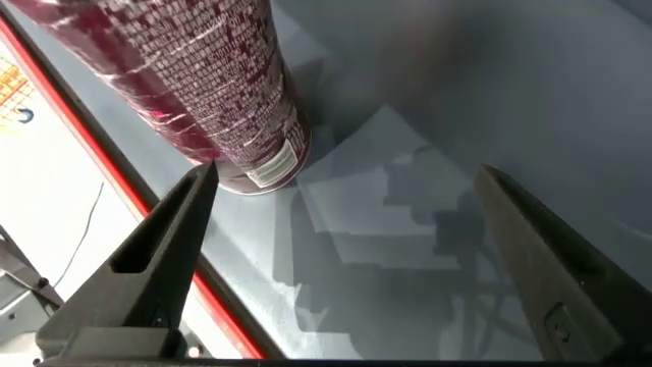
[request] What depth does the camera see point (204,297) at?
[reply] 0.184 meters.
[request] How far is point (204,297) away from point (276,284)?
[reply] 0.040 meters.
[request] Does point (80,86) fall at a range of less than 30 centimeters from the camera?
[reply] Yes.
